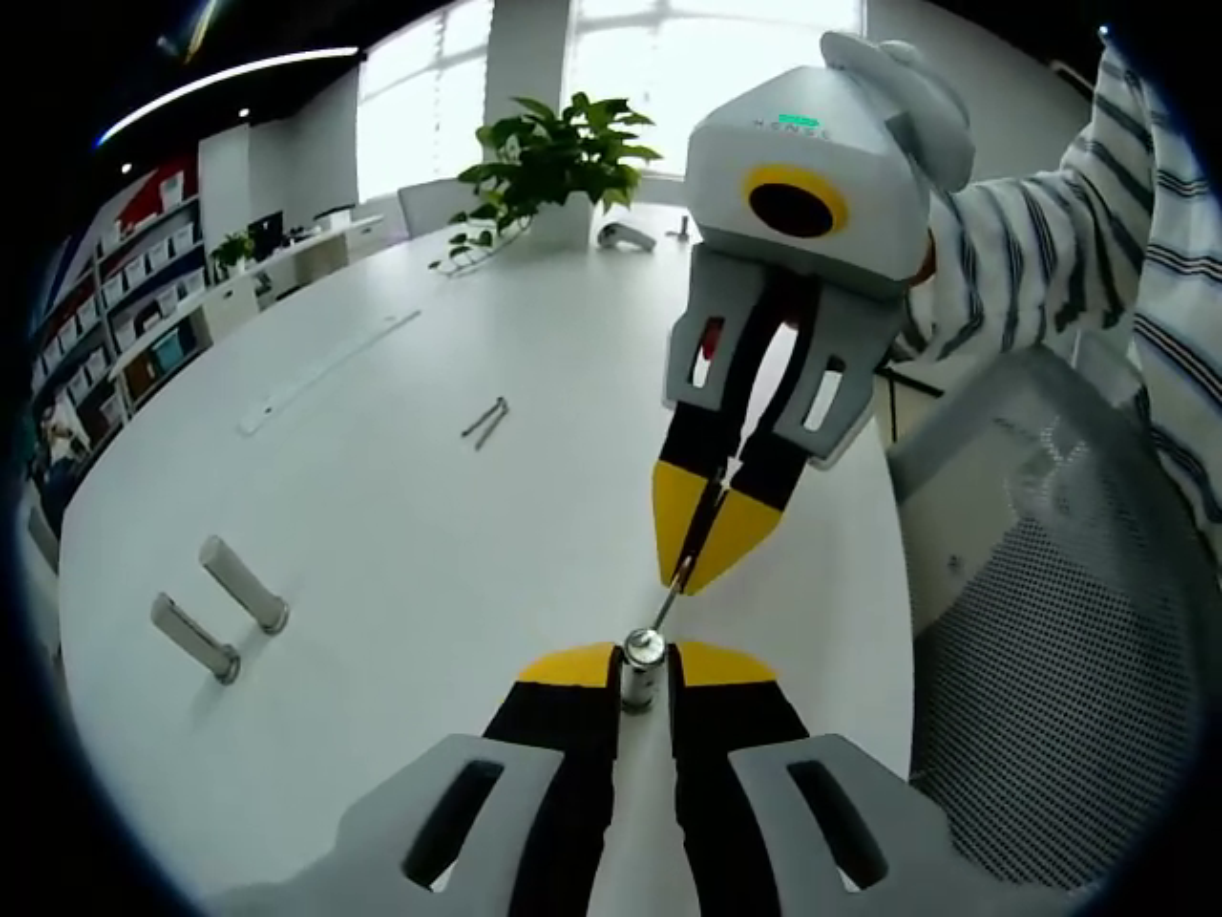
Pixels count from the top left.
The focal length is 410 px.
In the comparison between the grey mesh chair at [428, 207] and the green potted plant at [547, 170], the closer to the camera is the green potted plant.
